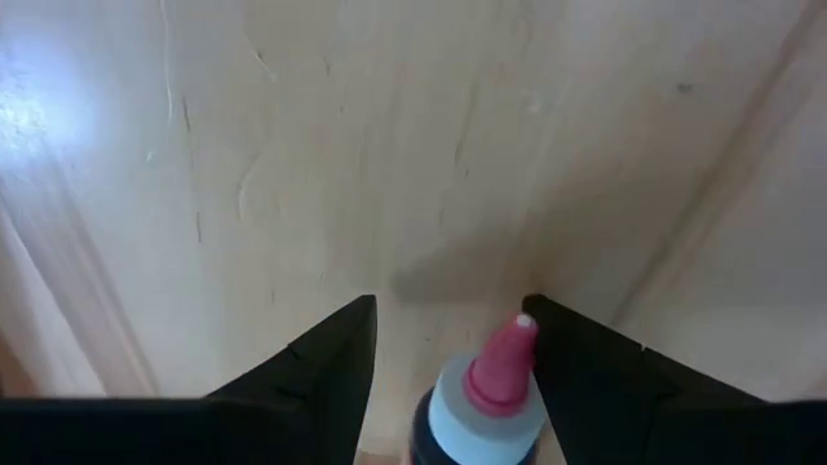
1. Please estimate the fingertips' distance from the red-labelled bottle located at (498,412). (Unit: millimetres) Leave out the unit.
27
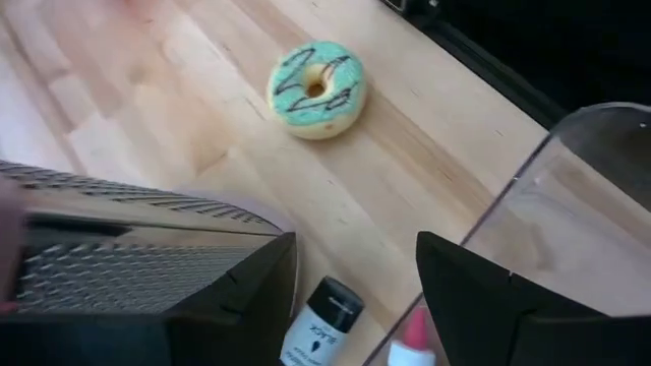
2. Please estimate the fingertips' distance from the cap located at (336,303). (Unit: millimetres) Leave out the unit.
119
